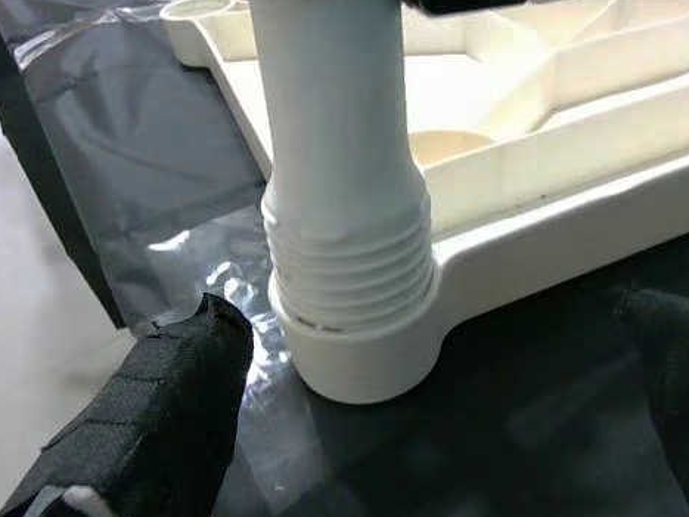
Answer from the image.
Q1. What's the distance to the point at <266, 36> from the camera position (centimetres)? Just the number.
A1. 13.5

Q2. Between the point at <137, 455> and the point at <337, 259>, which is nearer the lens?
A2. point at <137, 455>

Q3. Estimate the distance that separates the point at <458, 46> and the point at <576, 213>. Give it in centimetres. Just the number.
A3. 24.0

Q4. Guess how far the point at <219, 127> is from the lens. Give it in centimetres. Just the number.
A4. 38.1

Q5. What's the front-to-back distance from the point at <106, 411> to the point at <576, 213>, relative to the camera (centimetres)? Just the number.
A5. 12.5

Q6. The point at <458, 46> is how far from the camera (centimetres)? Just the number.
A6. 40.0

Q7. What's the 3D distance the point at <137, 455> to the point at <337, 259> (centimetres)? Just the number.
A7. 10.1

